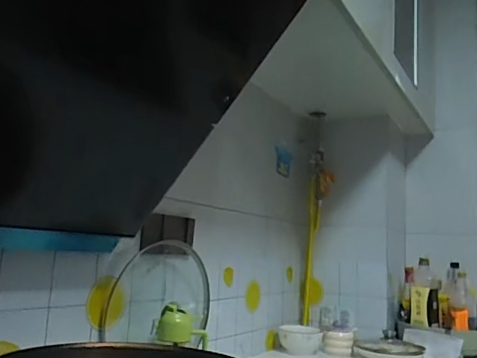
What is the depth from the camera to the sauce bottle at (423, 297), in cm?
158.9
